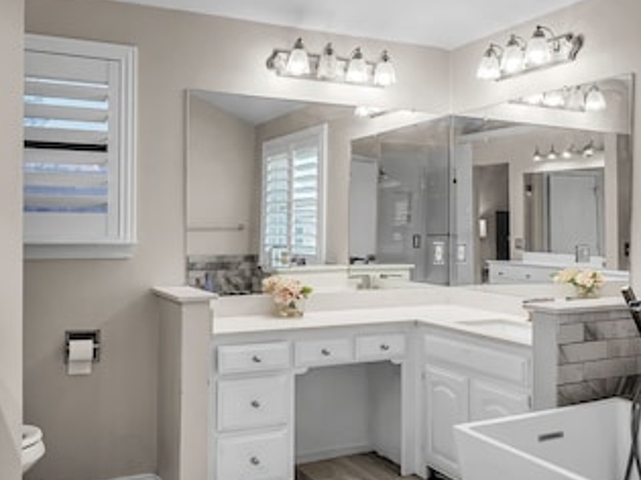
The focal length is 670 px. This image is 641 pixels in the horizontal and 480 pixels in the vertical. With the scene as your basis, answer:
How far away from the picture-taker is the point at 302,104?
379 centimetres

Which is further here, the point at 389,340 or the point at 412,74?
the point at 412,74

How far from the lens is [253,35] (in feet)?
12.1

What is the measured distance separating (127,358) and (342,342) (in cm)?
110

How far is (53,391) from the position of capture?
320 cm

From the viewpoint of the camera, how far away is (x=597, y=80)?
10.8 feet

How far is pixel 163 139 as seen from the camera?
3.42 m

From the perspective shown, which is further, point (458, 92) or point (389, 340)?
point (458, 92)

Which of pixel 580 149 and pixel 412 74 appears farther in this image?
pixel 412 74

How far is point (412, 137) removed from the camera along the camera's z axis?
410 centimetres

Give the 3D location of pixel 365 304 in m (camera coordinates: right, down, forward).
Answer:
(0.26, 0.38, 3.94)

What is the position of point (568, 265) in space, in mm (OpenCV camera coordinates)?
(1256, 129, 3456)

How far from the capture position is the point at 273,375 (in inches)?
126

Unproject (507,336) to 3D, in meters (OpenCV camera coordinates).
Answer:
(0.84, 0.44, 3.06)

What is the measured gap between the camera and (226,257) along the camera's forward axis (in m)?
3.55

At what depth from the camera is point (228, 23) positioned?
3.60m

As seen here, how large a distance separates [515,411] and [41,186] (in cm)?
241

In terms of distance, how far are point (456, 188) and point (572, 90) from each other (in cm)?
88

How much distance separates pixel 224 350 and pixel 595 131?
207cm

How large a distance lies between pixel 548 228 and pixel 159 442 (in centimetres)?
231

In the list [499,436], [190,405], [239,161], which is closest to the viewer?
[499,436]

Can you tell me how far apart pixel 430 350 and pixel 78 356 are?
175cm

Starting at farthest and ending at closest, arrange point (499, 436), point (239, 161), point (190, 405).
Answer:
point (239, 161) → point (190, 405) → point (499, 436)
